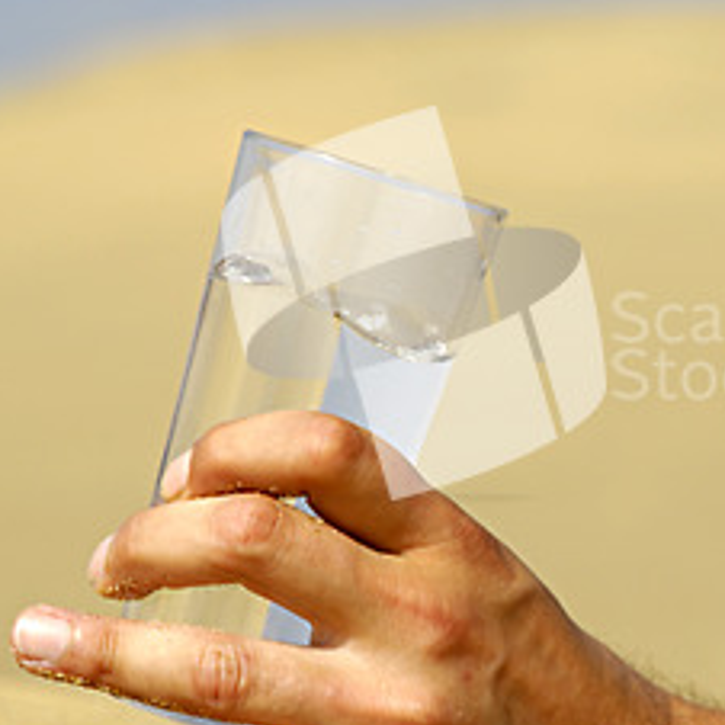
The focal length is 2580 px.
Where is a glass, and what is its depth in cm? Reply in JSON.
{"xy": [319, 325], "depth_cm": 62.9}
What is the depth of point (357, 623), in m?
0.61
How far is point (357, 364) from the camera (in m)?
0.64
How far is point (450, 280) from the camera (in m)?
0.62
